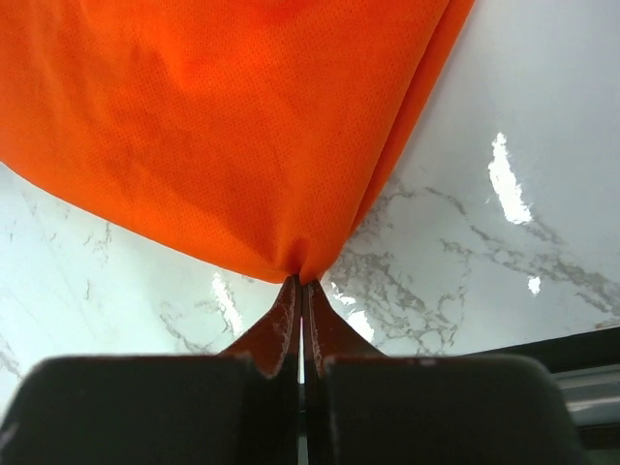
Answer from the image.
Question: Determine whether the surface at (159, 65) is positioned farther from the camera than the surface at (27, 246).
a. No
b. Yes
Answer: a.

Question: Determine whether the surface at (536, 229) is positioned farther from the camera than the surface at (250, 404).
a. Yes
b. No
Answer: a.

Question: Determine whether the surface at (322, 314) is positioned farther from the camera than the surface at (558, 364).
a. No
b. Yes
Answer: a.

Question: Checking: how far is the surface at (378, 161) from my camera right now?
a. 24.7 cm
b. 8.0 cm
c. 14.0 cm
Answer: c.

